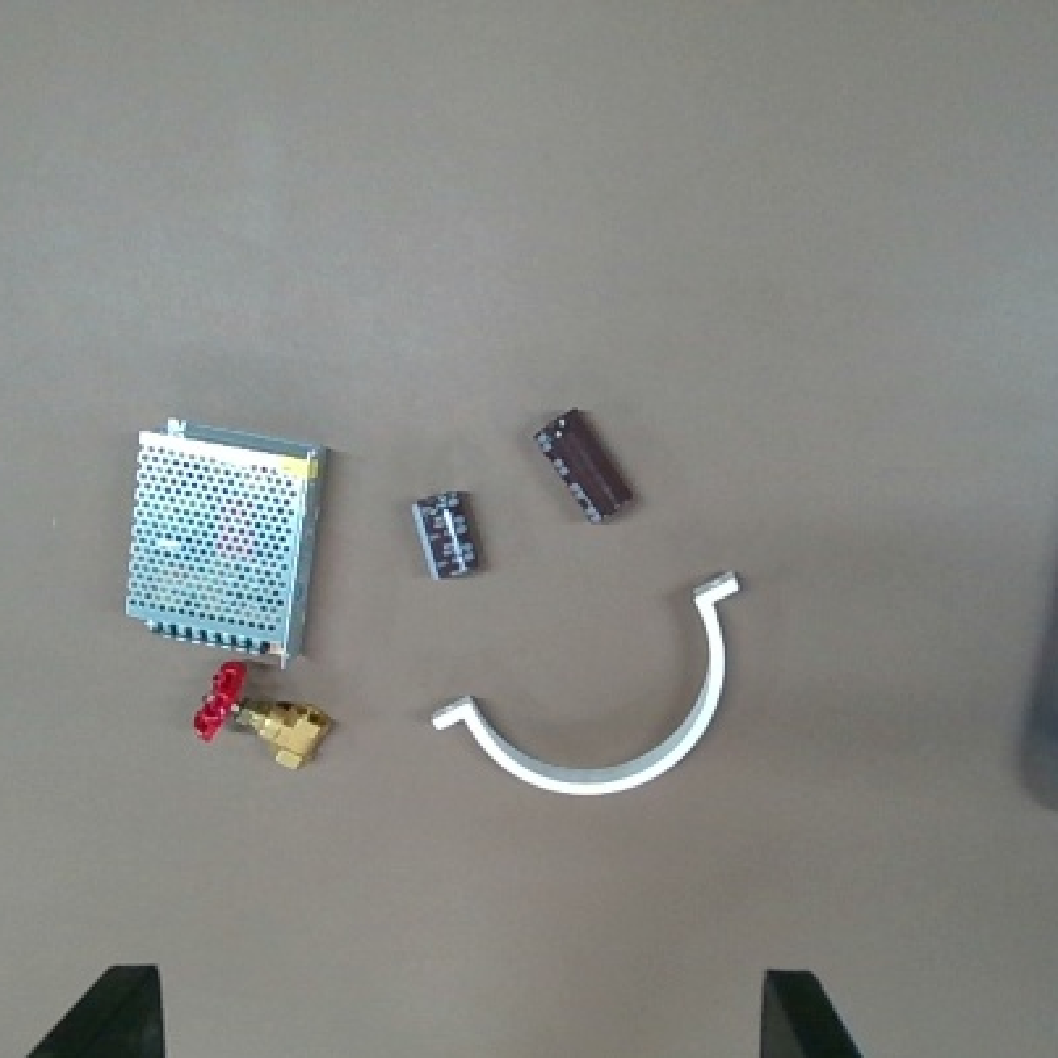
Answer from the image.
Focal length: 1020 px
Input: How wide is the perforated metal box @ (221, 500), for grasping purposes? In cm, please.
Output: about 10.5 centimetres
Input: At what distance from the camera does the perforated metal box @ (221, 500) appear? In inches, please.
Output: about 22.9 inches
